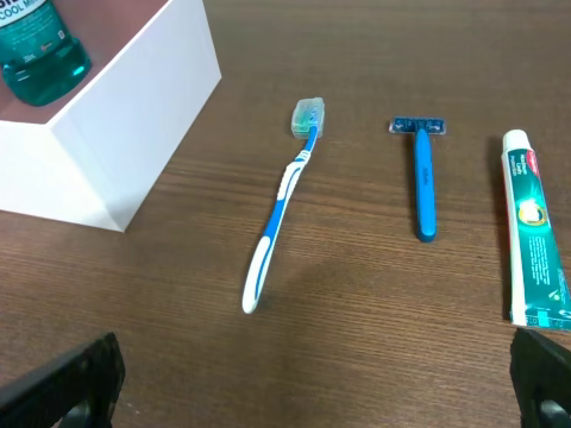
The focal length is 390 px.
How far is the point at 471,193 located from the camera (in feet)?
0.867

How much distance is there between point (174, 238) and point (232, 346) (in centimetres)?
8.9

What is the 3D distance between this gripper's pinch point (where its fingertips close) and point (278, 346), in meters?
0.124

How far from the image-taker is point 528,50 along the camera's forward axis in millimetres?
365

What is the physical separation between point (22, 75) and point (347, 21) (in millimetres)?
328

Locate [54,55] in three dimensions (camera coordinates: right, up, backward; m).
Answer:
(-0.209, 0.144, -0.358)

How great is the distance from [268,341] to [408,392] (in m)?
0.078

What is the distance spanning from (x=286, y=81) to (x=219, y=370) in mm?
268

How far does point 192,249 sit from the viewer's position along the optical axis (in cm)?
25.9

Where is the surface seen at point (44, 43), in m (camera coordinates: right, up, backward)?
(-0.211, 0.150, -0.347)

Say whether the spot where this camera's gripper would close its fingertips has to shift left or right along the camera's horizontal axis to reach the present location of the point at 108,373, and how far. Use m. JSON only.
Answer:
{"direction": "left", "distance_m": 0.047}

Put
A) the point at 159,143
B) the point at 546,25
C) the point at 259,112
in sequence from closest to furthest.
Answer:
the point at 159,143, the point at 259,112, the point at 546,25

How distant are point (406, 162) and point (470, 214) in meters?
0.063

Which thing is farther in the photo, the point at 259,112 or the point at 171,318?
the point at 259,112

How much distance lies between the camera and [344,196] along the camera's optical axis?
274 millimetres

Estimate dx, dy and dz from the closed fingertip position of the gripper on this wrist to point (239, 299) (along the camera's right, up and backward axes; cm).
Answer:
(-3.2, -1.7, -13.9)

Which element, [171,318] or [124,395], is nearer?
[124,395]

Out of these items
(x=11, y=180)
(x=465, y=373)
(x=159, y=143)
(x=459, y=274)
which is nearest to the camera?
(x=465, y=373)

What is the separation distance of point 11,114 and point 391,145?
1.145 feet

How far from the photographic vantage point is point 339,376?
0.200 metres

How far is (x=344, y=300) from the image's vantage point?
8.88 inches

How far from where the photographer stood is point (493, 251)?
0.234 meters

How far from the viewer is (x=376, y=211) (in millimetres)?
263

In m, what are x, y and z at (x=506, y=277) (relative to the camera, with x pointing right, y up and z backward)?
(0.132, -0.038, -0.223)

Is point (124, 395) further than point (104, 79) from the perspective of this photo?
No

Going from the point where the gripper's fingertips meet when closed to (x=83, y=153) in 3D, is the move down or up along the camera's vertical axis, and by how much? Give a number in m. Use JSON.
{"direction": "up", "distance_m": 0.069}

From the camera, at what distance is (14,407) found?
66 millimetres
